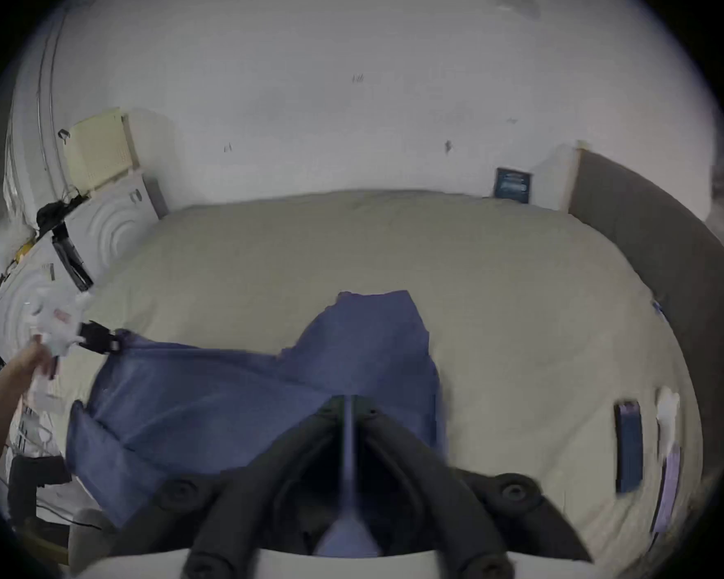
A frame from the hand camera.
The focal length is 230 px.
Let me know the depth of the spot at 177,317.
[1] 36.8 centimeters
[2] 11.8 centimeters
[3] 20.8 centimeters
1

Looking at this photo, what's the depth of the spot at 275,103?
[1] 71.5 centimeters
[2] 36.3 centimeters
1

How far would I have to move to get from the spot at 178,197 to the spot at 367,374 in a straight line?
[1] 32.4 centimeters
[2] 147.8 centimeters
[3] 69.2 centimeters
2

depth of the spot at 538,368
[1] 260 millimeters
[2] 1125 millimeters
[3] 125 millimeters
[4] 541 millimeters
1

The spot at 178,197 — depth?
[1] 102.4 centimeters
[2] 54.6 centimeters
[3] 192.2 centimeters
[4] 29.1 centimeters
1

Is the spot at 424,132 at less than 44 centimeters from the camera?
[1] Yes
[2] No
2

